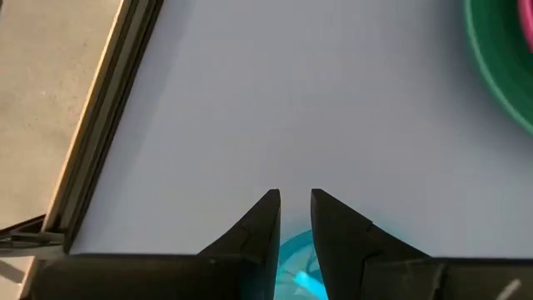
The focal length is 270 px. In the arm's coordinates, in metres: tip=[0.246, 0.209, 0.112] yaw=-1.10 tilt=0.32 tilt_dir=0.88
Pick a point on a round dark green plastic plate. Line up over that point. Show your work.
Round dark green plastic plate: pixel (502, 54)
Where the gripper would land: (300, 167)
Gap right in the picture ≈ 0.134 m
Gap up in the picture ≈ 0.080 m
Picture right, in the arm's axes = (cos(yaw), sin(yaw)) = (cos(-1.10), sin(-1.10)) = (0.454, -0.891)
Picture up, in the arm's axes = (-sin(yaw), cos(yaw)) = (0.891, 0.454)
Move = gap right × picture right + gap up × picture up = 0.134 × (0.454, -0.891) + 0.080 × (0.891, 0.454) = (0.132, -0.083) m
New position = tip + move = (0.246, 0.209) + (0.132, -0.083) = (0.378, 0.126) m
Distance to move = √(0.132² + (-0.083)²) = 0.156 m
Lined up already (within 0.02 m)? 0.156 ≥ 0.02, so no
